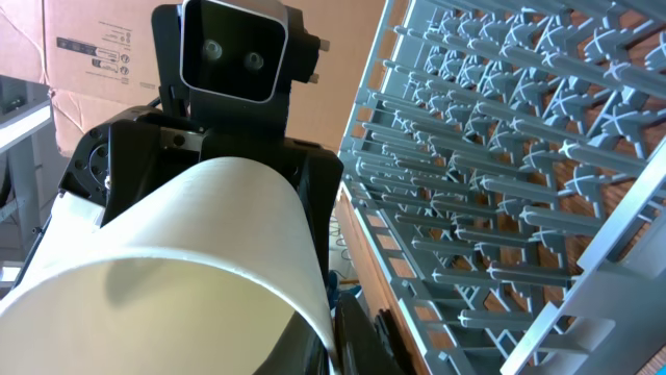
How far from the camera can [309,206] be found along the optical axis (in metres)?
0.157

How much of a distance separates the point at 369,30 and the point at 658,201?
0.671 meters

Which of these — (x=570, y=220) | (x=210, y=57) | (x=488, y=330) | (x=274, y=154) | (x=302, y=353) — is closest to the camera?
(x=302, y=353)

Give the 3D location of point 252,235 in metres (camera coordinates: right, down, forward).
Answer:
(-0.017, 0.011, 0.075)

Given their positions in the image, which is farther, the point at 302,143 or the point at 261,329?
the point at 302,143

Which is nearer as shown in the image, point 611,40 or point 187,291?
point 187,291

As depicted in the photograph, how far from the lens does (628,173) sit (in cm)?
23.8

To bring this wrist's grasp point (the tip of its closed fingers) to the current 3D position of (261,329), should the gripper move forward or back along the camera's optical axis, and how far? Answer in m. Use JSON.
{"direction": "forward", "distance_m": 0.026}

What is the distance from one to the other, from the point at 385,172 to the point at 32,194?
4.442 m

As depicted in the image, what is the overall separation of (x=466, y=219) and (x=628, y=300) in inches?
7.96

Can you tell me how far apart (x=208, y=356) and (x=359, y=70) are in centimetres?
74.8

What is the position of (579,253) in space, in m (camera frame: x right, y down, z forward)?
(0.216, 0.059, 0.291)

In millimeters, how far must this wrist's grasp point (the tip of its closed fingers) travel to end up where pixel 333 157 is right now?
92

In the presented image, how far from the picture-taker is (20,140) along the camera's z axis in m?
3.308

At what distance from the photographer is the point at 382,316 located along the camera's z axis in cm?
58.7

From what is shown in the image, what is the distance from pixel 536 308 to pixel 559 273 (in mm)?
50

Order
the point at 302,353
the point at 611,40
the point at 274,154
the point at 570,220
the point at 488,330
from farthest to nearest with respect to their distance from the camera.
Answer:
the point at 488,330, the point at 611,40, the point at 570,220, the point at 274,154, the point at 302,353

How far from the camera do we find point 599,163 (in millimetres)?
229

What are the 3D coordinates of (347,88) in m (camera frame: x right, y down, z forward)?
(0.040, -0.229, 0.792)

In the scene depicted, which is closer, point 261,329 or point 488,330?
point 261,329

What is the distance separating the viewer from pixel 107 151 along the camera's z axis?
0.709ft

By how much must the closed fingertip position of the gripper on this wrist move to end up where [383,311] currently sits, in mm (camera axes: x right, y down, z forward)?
(93, 185, 493)

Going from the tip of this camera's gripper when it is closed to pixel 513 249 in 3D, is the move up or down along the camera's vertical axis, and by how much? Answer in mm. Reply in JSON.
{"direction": "down", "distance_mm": 31}

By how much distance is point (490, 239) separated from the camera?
327 millimetres

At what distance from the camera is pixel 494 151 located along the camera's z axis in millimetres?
389

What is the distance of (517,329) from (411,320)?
9.8cm

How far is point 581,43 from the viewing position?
0.312 meters
